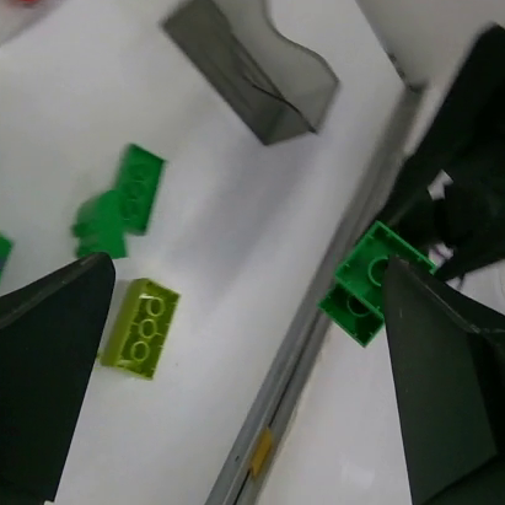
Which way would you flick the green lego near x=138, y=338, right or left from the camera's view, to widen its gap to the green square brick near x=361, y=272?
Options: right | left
left
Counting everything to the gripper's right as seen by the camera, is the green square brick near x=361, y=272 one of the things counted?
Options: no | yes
yes
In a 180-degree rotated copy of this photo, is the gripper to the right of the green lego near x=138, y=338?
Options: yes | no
no
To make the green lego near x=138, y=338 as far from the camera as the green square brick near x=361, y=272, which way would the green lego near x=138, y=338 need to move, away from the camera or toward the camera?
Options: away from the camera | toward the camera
toward the camera
